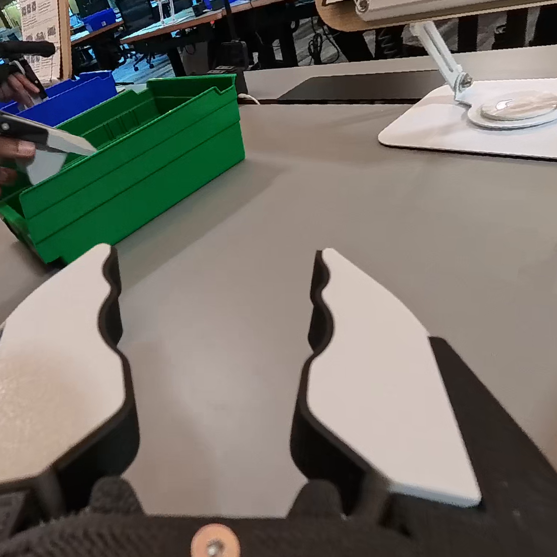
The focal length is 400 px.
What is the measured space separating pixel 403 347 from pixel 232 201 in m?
0.379

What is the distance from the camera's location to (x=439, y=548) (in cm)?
6.0

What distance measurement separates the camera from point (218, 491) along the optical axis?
21.0 centimetres

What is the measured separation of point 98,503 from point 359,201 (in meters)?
0.366

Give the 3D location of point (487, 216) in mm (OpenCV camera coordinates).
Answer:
(155, -48, 336)

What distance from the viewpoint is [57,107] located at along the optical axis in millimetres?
791

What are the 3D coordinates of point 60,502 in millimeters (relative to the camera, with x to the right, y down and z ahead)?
(-35, 36, 61)

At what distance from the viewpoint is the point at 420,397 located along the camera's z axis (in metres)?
0.082

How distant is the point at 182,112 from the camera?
0.426 m

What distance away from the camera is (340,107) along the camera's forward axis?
0.592 meters

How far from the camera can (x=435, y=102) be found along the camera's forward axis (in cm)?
51.0

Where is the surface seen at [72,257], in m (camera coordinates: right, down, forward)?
(-0.220, -0.023, 0.399)

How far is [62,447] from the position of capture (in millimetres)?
62

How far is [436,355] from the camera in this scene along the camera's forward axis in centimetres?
9.3

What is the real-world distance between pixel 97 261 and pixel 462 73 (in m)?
0.503
